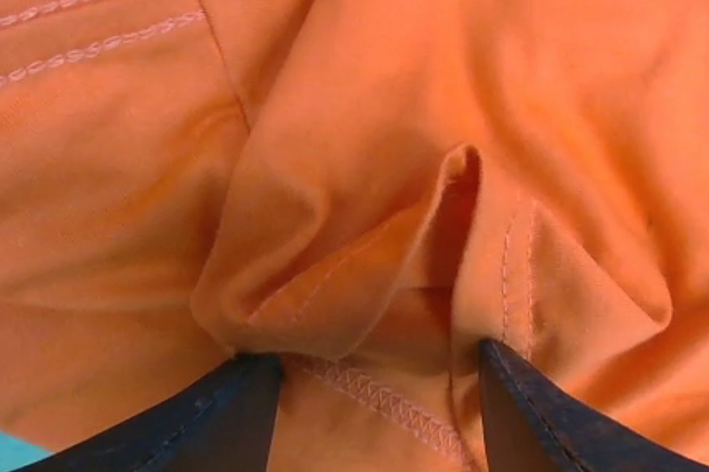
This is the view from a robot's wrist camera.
the cloth at pixel (367, 127) depth along approach from the fingertips (cm) = 3.2
